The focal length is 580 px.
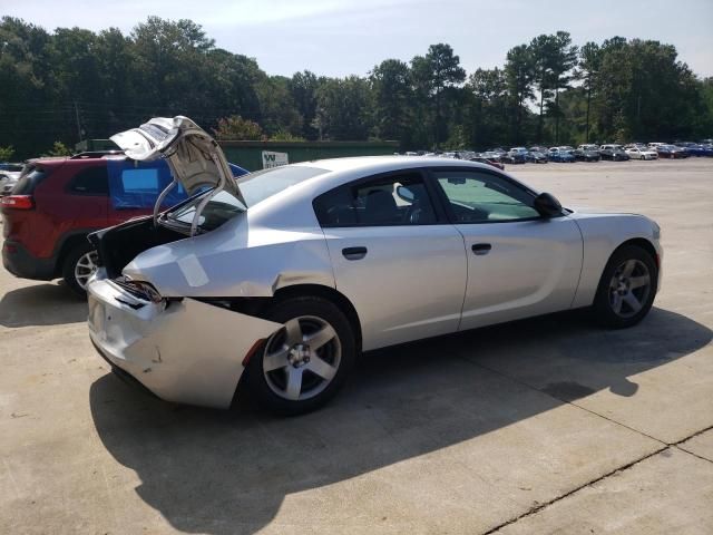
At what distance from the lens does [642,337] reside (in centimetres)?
495

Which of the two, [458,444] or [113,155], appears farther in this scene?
[113,155]

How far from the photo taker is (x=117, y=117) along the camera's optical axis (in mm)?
78438

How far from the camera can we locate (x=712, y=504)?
8.83 feet

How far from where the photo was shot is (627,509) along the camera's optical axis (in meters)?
2.67

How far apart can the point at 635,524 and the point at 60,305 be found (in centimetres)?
600

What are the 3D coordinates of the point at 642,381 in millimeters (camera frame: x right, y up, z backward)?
(1992, -796, -4055)

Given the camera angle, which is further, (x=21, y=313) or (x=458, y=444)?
(x=21, y=313)

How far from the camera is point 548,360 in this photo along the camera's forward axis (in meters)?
4.49

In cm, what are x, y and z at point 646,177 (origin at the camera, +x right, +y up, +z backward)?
(1513, 468, -3033)

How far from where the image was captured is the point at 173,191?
689cm

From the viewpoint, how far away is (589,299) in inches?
192

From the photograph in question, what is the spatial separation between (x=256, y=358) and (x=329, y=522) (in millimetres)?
1099

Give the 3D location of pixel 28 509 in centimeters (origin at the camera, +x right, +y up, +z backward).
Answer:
(-158, -116, -279)

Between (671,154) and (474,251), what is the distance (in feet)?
232

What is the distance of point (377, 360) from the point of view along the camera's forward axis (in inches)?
183

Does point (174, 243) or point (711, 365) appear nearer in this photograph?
point (174, 243)

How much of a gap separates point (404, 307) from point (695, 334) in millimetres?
2817

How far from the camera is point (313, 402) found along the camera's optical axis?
3656mm

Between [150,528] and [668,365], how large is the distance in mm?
3714

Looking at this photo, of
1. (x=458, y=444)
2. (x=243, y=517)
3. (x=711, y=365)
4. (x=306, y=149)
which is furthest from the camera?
(x=306, y=149)

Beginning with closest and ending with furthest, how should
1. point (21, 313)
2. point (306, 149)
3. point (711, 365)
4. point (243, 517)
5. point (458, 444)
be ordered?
point (243, 517), point (458, 444), point (711, 365), point (21, 313), point (306, 149)

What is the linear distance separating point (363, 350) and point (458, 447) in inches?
37.0
